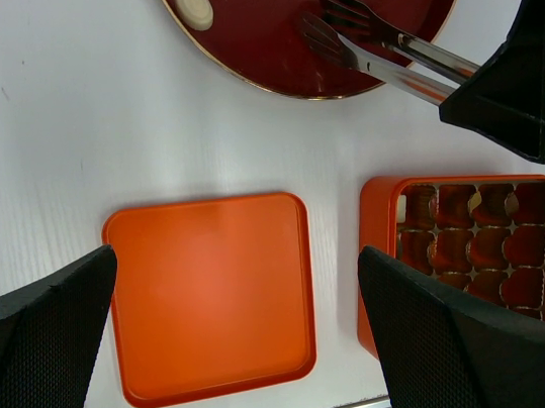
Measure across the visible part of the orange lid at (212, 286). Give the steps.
True size ≈ 18.6 cm
Edges: (202, 201), (225, 393)
Size in the image = √((225 − 202)² + (393 − 201)²) = 193 px
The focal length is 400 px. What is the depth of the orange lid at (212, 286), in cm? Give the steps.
Distance from the camera = focal length × true size / size in the image = 400 × 18.6 / 193 = 38.5 cm
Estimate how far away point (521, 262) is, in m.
0.39
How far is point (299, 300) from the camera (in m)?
0.39
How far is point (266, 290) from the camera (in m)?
0.38
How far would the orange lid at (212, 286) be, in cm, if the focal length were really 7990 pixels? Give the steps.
Distance from the camera = focal length × true size / size in the image = 7990 × 18.6 / 193 = 770.0 cm
